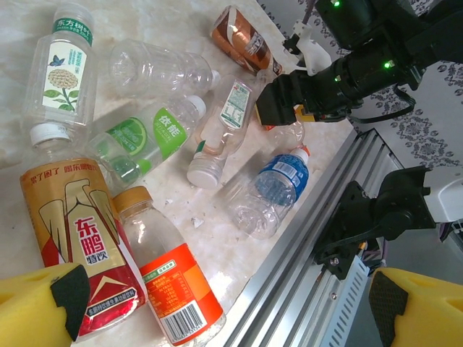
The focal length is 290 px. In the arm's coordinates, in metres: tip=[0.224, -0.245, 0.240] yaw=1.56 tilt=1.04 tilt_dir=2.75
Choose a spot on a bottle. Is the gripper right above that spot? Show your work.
Bottle: at (145, 70)
Going straight down, the gripper lands at: (115, 302)
Error right in the image ~ -0.011 m (measured parallel to the ground, though from here the point appears right of the landing spot)
Error up in the image ~ 0.230 m
Image right, in the arm's axes = (cos(yaw), sin(yaw)) = (cos(1.56), sin(1.56)) = (0.011, 1.000)
Image up, in the arm's axes = (-sin(yaw), cos(yaw)) = (-1.000, 0.011)
Move = error right * image right + error up * image up = -0.011 * (0.011, 1.000) + 0.230 * (-1.000, 0.011) = (-0.230, -0.008) m
New position = tip + move = (0.224, -0.245) + (-0.230, -0.008) = (-0.006, -0.253) m
Length of the move = sqrt((-0.230)**2 + (-0.008)**2) = 0.230 m
Lined up (within 0.02 m)? 0.230 >= 0.02, so no
